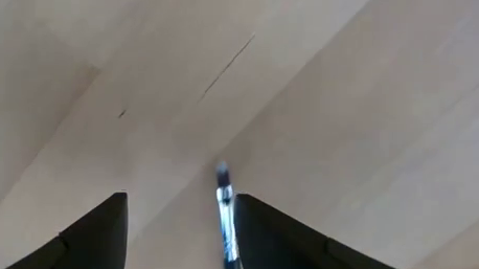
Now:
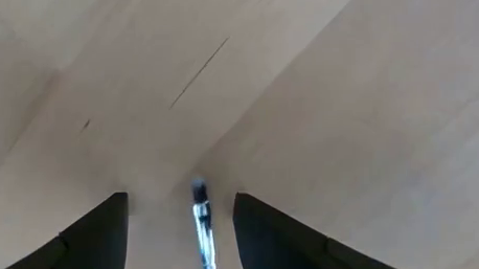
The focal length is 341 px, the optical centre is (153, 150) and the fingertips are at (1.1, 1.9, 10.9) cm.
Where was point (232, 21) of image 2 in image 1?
[258, 20]
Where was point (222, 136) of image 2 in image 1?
[245, 126]
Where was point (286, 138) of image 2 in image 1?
[303, 127]
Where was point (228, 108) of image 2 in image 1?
[251, 100]
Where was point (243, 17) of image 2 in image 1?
[268, 16]
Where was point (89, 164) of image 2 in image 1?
[120, 152]
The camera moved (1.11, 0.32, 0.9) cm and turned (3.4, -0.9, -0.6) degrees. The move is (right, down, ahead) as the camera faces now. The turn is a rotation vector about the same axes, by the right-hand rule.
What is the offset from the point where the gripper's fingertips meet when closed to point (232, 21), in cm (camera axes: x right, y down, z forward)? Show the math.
Same point in image 1: (258, 20)
Lens distortion: small
With the camera's turn undone = (258, 20) rotated by (-3.4, 0.9, 0.6) degrees = (263, 43)
Shift in x = 263 − 232 = 31 px
Pixels from centre = 263 − 153 = 110 px
Depth = (focal length × move right − pixels from centre × move ahead) / shift = (341 × 1.11 − 110 × 0.9) / 31 = (378.51 − 99) / 31 = 279.51 / 31 = 9.0 cm
Right of the camera = (x − centre x) × depth / focal length = (232 − 153) × 9.0 / 341 = 2.1 cm
Down from the camera = (y − centre y) × depth / focal length = (21 − 150) × 9.0 / 341 = -3.4 cm
From the fingertips = (right, down, depth) − fingertips = (2.1, -3.4, 9.0) − (1.1, 1.9, 10.9) = (1.0, -5.3, -1.9) cm
Between the fingers? no
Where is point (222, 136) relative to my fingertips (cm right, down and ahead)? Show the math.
Same point in image 1: (245, 126)
Lens distortion: small
With the camera's turn undone = (245, 126) rotated by (-3.4, 0.9, 0.6) degrees = (251, 147)
Shift in x = 251 − 222 = 29 px
Pixels from centre = 251 − 153 = 98 px
Depth = (focal length × move right − pixels from centre × move ahead) / shift = (341 × 1.11 − 98 × 0.9) / 29 = (378.51 − 88.2) / 29 = 290.31 / 29 = 10.0 cm
Right of the camera = (x − centre x) × depth / focal length = (222 − 153) × 10.0 / 341 = 2.0 cm
Down from the camera = (y − centre y) × depth / focal length = (136 − 150) × 10.0 / 341 = -0.4 cm
From the fingertips = (right, down, depth) − fingertips = (2.0, -0.4, 10.0) − (1.1, 1.9, 10.9) = (0.9, -2.3, -0.9) cm
Between the fingers? no
